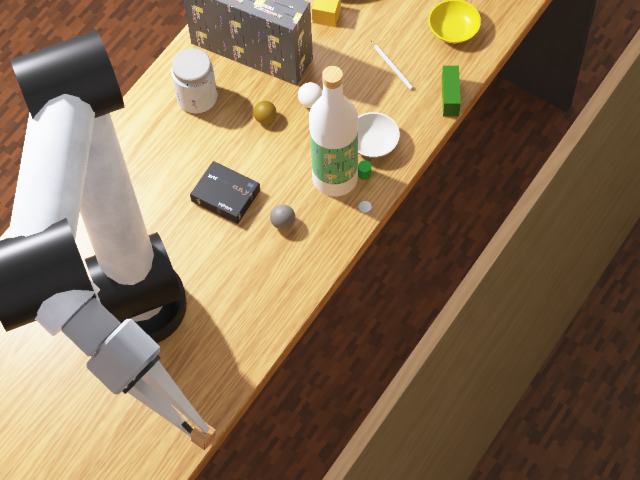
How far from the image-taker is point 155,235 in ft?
7.156

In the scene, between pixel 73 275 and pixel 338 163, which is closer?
pixel 73 275

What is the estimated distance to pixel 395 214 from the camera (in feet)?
10.118

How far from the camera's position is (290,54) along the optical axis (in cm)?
239.7

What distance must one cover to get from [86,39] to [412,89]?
764 millimetres

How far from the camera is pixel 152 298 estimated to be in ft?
7.091

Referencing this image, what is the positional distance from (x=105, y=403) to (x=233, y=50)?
0.662 m

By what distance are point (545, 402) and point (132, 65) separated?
3.983ft

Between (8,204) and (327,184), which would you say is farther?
(8,204)

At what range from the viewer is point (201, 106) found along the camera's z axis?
2430 millimetres

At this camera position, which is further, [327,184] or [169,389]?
[327,184]

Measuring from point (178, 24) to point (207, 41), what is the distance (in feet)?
2.855

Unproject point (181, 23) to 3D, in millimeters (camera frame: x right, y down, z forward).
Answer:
(-323, -505, 3334)

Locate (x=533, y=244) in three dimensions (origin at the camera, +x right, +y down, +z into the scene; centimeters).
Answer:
(30.4, 0.6, 203.8)

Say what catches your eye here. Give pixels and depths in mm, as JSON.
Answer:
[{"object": "bowl", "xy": [376, 135], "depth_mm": 2419}, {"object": "ball", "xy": [309, 94], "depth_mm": 2417}]

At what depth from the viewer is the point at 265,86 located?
2.475m

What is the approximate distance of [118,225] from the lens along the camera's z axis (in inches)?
80.44

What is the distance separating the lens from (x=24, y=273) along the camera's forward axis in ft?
5.695
